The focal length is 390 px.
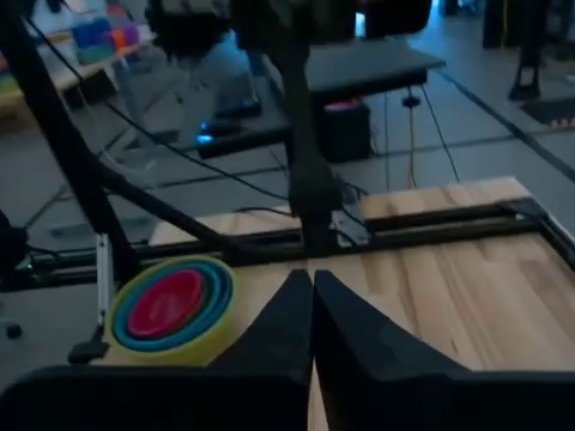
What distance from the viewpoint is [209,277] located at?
22.37 inches

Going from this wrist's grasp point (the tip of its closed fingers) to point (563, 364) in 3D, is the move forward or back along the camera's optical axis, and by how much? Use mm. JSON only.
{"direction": "forward", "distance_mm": 355}

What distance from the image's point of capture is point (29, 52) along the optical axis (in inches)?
16.26

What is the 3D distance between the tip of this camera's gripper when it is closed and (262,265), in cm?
59.7

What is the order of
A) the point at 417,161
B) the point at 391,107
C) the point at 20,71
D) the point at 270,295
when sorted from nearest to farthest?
the point at 20,71 → the point at 270,295 → the point at 417,161 → the point at 391,107

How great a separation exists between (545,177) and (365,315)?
101.39 inches

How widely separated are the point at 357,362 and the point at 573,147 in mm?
2949

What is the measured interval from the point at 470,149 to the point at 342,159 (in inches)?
33.04

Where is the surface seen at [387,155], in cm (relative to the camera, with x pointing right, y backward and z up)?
(67.0, -266.1, 40.6)

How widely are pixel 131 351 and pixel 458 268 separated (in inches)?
19.35

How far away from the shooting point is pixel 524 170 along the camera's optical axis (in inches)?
90.83

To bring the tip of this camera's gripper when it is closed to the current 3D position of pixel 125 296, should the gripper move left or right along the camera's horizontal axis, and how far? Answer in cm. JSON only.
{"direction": "left", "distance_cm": 24.6}

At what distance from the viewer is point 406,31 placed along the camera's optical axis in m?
0.276

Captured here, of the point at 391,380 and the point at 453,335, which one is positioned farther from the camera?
the point at 453,335

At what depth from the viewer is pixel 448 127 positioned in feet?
9.606

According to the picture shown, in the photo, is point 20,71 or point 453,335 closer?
point 20,71

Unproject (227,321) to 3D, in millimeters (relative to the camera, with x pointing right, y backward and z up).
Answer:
(-80, -508, -139)

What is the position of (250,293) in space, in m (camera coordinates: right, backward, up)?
(-0.061, -0.643, -0.129)

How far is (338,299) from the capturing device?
0.086 m

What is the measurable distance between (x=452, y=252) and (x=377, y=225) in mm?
133

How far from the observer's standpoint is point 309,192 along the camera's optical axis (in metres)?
0.600

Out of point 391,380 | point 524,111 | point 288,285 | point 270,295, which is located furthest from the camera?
point 524,111

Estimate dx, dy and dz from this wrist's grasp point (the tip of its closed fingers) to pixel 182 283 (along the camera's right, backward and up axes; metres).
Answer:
(-0.160, -0.458, -0.080)

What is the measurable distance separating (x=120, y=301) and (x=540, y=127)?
115.71 inches

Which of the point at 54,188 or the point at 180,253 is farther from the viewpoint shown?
the point at 54,188

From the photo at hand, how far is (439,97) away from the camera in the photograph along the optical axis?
346.7cm

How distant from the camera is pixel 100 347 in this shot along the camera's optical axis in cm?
58.6
